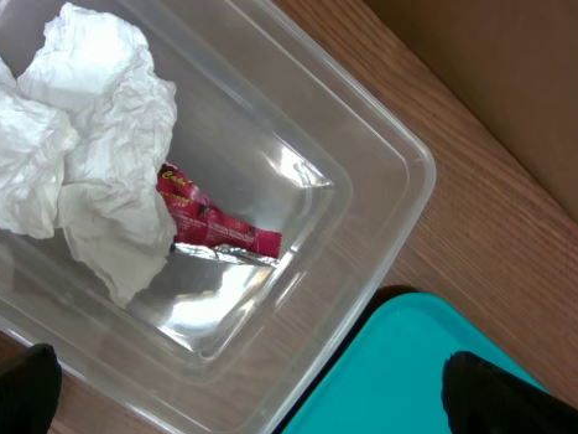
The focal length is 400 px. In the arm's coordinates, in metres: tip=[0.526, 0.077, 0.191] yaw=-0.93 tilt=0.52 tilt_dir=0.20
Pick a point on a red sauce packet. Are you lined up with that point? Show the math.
Red sauce packet: at (209, 228)
Spot straight below the gripper: (186, 275)
Gap right in the picture ≈ 0.012 m
Gap up in the picture ≈ 0.032 m
Picture right, in the arm's axes = (cos(yaw), sin(yaw)) = (cos(-0.93), sin(-0.93)) = (0.598, -0.802)
Picture up, in the arm's axes = (-sin(yaw), cos(yaw)) = (0.802, 0.598)
Move = gap right · picture right + gap up · picture up = 0.012 · (0.598, -0.802) + 0.032 · (0.802, 0.598) = (0.033, 0.010) m
Target = tip + move = (0.526, 0.077) + (0.033, 0.010) = (0.559, 0.087) m
Length of the move = √(0.033² + 0.010²) = 0.034 m
Lined up (within 0.02 m)? 0.034 ≥ 0.02, so no
